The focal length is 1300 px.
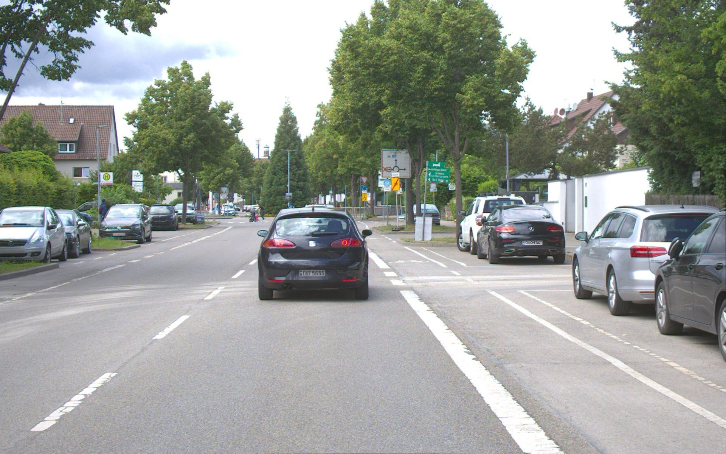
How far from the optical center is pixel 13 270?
92.4 ft

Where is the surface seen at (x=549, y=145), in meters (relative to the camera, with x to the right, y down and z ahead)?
(9.05, -3.66, 61.93)

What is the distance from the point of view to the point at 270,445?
27.1ft

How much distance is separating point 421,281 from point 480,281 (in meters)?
1.27

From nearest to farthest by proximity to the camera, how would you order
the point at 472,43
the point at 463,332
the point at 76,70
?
the point at 463,332 → the point at 76,70 → the point at 472,43

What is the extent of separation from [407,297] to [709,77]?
10666mm

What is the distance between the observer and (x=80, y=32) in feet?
102

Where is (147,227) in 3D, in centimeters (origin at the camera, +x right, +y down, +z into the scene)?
(-858, 20, 5216)

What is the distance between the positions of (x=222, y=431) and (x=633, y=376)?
4322 mm

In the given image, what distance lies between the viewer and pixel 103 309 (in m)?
18.9

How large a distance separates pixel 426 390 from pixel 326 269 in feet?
27.9

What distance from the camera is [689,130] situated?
3044cm

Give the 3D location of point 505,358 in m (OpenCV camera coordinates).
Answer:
(1.44, 1.35, 12.89)

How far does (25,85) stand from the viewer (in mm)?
28920

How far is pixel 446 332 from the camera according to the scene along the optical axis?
15.4 m

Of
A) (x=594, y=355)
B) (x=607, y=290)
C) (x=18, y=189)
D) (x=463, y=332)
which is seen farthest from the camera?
(x=18, y=189)

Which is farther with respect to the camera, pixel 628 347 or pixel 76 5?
pixel 76 5

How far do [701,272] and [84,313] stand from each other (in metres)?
8.76

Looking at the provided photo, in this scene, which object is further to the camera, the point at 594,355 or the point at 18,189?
the point at 18,189

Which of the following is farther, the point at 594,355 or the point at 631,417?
the point at 594,355

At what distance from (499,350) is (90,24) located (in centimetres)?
2041

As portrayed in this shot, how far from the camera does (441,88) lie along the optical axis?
44.6 m

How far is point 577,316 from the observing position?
17458 millimetres
